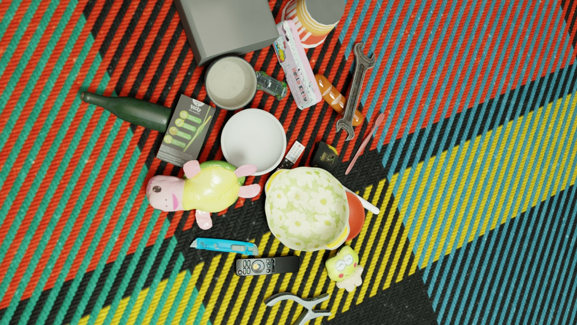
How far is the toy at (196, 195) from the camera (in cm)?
88.0
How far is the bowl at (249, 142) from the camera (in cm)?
94.0
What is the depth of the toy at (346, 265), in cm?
101.1
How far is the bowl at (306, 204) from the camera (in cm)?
95.0
